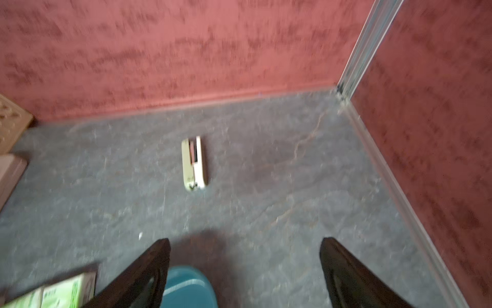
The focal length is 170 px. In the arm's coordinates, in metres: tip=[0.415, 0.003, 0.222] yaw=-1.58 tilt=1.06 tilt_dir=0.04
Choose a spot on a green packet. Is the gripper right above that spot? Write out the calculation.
Green packet: at (67, 294)
Spot straight below the gripper: (255, 266)
Gap right in the picture ≈ -0.263 m
Gap up in the picture ≈ -0.033 m
Picture right, in the arm's axes = (cos(yaw), sin(yaw)) = (cos(-1.58), sin(-1.58)) = (-0.009, -1.000)
Picture up, in the arm's axes = (-sin(yaw), cos(yaw)) = (1.000, -0.009)
Move = gap right × picture right + gap up × picture up = -0.263 × (-0.009, -1.000) + (-0.033) × (1.000, -0.009) = (-0.031, 0.263) m
New position = tip + move = (0.415, 0.003) + (-0.031, 0.263) = (0.384, 0.266) m
Length of the move = √((-0.031)² + 0.263²) = 0.265 m
Lined up (within 0.02 m)? 0.265 ≥ 0.02, so no
